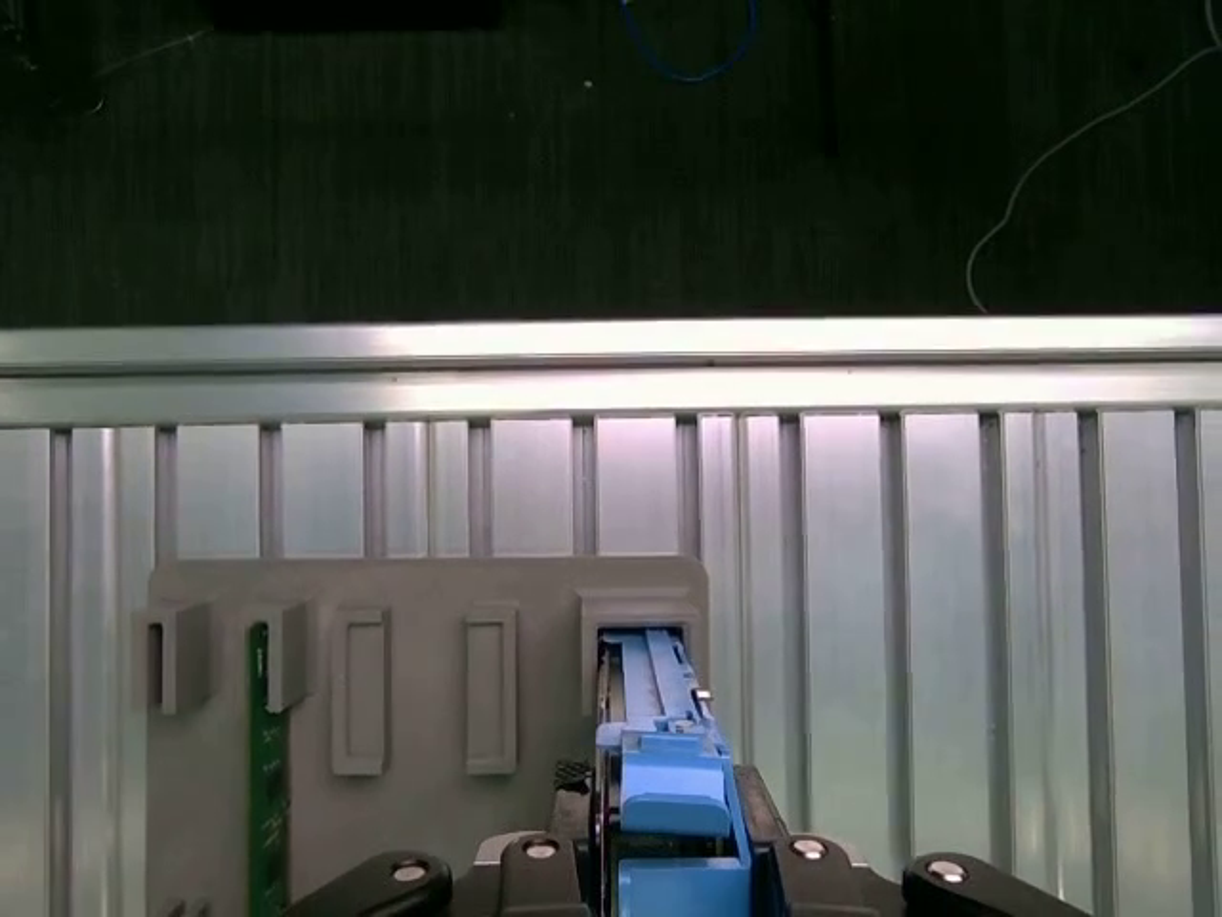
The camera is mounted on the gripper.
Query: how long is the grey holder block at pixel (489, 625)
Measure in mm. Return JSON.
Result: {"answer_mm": 60}
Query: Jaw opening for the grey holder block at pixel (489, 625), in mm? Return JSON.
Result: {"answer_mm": 18}
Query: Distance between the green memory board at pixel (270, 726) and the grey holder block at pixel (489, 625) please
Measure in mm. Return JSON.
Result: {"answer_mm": 83}
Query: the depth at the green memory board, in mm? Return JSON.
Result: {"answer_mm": 261}
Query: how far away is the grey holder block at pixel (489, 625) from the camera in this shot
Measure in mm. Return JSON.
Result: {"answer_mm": 270}
